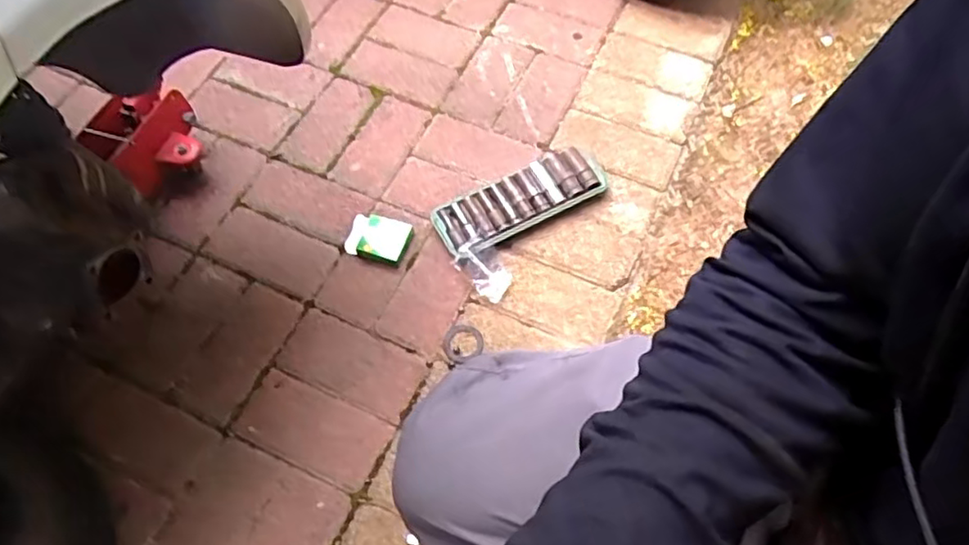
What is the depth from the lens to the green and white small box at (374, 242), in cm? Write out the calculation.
Edge pixels: (350, 229), (409, 244)
Real size across the line of sight ≈ 8.9 cm
Size in pixels = √((409 - 350)² + (244 - 229)²) = 61 px
Focal length ≈ 640 px
Distance from the camera = focal length · real size / size in pixels = 640 · 8.9 / 61 = 93.4 cm
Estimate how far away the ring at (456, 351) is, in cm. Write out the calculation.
Edge pixels: (442, 344), (484, 344)
Real size across the line of sight ≈ 5.9 cm
Size in pixels = 484 - 442 = 42 px
Distance from the camera = focal length · real size / size in pixels = 640 · 5.9 / 42 = 89.9 cm
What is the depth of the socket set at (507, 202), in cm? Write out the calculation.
Edge pixels: (440, 239), (597, 163)
Real size across the line of sight ≈ 26.3 cm
Size in pixels = √((597 - 440)² + (239 - 163)²) = 174 px
Distance from the camera = focal length · real size / size in pixels = 640 · 26.3 / 174 = 96.7 cm
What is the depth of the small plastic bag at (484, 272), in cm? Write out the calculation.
Edge pixels: (463, 250), (501, 300)
Real size across the line of sight ≈ 8.9 cm
Size in pixels = √((501 - 463)² + (300 - 250)²) = 63 px
Distance from the camera = focal length · real size / size in pixels = 640 · 8.9 / 63 = 90.4 cm
